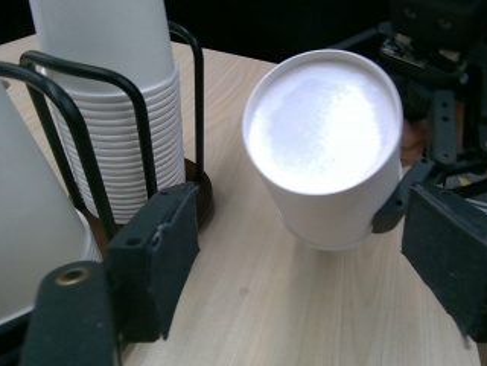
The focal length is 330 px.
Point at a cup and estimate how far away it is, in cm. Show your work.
Location: (323, 113)
Edge pixels: (264, 183), (400, 110)
Size in the image = sqrt((400 - 264)^2 + (183 - 110)^2) = 154 px
Physical size ≈ 4.9 cm
Depth = focal length * physical size / size in the image = 330 * 4.9 / 154 = 10.5 cm
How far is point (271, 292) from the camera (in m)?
0.219
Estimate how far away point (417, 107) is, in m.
0.197
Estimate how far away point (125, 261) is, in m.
0.064
